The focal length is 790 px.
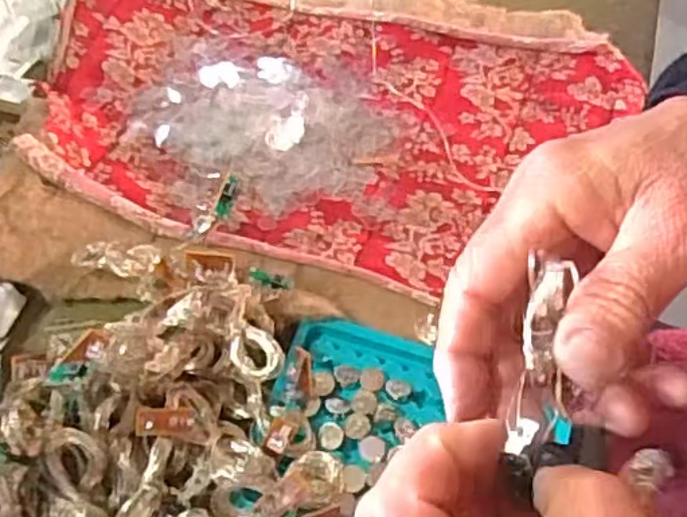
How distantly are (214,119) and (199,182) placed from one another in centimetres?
3.9

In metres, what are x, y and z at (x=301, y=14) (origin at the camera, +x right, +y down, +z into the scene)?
(-0.024, -0.148, 0.474)

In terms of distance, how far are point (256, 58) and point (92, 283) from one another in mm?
164

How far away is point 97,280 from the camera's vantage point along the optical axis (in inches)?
15.48

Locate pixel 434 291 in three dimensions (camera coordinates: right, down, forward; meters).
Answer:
(0.044, 0.015, 0.376)

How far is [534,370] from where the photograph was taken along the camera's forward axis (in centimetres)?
25.6

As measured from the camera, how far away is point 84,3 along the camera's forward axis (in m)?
0.477

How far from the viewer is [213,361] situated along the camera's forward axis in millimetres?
366

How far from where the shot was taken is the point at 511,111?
43.7 cm

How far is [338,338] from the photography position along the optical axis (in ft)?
1.230

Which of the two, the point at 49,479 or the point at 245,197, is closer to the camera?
the point at 49,479

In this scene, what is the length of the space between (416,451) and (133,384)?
16.9 centimetres

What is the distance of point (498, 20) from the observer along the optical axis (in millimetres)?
466

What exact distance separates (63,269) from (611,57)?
12.57 inches

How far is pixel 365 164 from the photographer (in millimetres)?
422

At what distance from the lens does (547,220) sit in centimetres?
25.0

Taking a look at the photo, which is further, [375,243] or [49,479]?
[375,243]

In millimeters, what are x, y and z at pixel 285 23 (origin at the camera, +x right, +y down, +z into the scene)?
(-34, -142, 474)

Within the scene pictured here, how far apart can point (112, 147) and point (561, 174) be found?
0.884 ft

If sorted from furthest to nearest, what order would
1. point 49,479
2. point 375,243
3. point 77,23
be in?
point 77,23 > point 375,243 > point 49,479

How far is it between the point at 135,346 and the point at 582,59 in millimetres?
294

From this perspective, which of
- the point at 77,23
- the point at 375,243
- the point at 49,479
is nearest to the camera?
the point at 49,479
